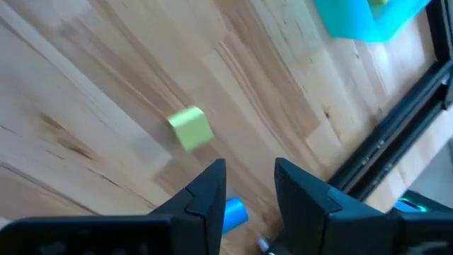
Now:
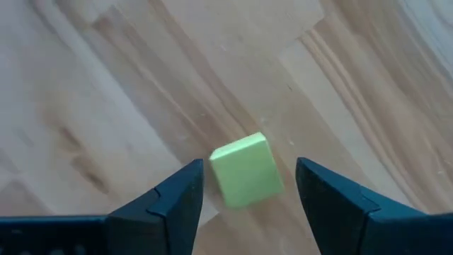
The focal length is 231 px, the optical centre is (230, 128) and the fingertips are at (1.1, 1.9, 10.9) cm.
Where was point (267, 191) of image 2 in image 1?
[206, 140]
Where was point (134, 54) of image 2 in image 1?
[100, 56]
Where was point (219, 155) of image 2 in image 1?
[178, 123]
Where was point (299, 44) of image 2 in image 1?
[215, 52]
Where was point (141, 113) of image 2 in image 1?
[110, 98]
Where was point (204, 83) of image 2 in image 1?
[154, 74]
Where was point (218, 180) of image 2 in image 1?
[178, 138]
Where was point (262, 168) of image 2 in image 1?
[202, 127]
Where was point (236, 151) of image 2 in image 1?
[187, 121]
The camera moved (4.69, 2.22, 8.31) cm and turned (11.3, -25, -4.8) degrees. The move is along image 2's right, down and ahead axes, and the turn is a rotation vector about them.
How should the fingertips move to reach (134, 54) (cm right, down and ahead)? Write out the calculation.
In image 1: (100, 56)
Lens distortion: small
With the camera's turn undone = (100, 56) rotated by (-11.3, 25, 4.8) degrees = (219, 105)
Disparity in x = 219 - 134 = 85 px
Pixels from centre = 219 - 230 = -11 px
Depth = (focal length · move right - pixels from centre · move ahead) / disparity = (231 · 4.69 - (-11) · 8.31) / 85 = (1083.39 - (-91.41)) / 85 = 1174.8 / 85 = 13.8 cm
Right of the camera = (x - centre x) · depth / focal length = (134 - 230) · 13.8 / 231 = -5.7 cm
Down from the camera = (y - centre y) · depth / focal length = (54 - 128) · 13.8 / 231 = -4.4 cm
From the fingertips = (right, down, depth) - fingertips = (-5.7, -4.4, 13.8) - (1.1, 1.9, 10.9) = (-6.8, -6.3, 2.9) cm
Would the fingertips close on that exact spot? no
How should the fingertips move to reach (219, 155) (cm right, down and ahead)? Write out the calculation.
In image 1: (178, 123)
Lens distortion: small
With the camera's turn undone = (178, 123) rotated by (-11.3, 25, 4.8) degrees = (279, 170)
Disparity in x = 279 - 219 = 60 px
Pixels from centre = 279 - 230 = 49 px
Depth = (focal length · move right - pixels from centre · move ahead) / disparity = (231 · 4.69 - 49 · 8.31) / 60 = (1083.39 - 407.19) / 60 = 676.2 / 60 = 11.3 cm
Right of the camera = (x - centre x) · depth / focal length = (219 - 230) · 11.3 / 231 = -0.5 cm
Down from the camera = (y - centre y) · depth / focal length = (155 - 128) · 11.3 / 231 = 1.3 cm
From the fingertips = (right, down, depth) - fingertips = (-0.5, 1.3, 11.3) - (1.1, 1.9, 10.9) = (-1.6, -0.6, 0.4) cm
Would the fingertips close on that exact spot? yes
